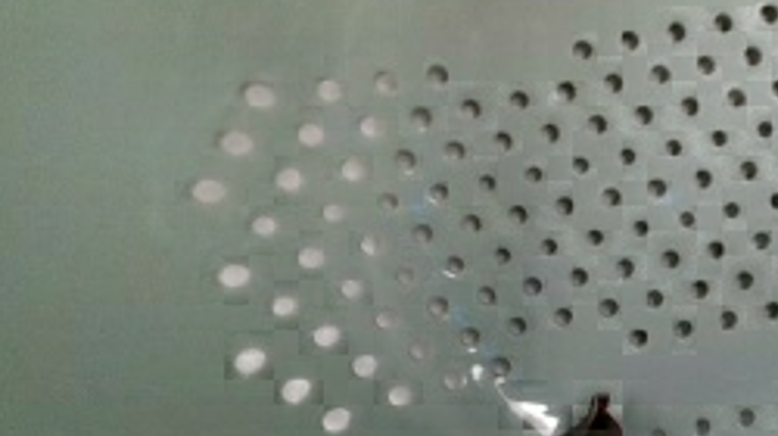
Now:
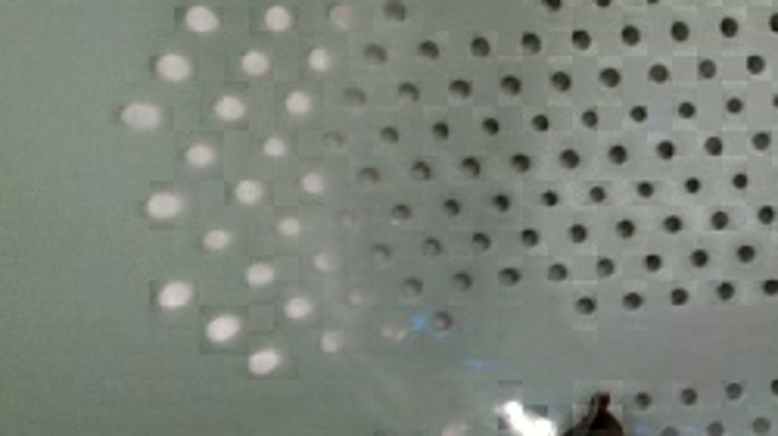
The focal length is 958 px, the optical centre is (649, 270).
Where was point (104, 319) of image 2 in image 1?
out of view
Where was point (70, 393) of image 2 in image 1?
out of view
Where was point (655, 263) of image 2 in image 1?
out of view
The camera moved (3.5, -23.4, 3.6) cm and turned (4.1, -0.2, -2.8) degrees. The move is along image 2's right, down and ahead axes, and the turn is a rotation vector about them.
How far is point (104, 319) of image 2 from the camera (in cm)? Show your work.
Match in image 1: out of view, so can't triangulate
Estimated depth ≈ 17.4 cm
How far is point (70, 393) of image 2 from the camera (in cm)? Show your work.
Match in image 1: out of view, so can't triangulate
Estimated depth ≈ 17.4 cm
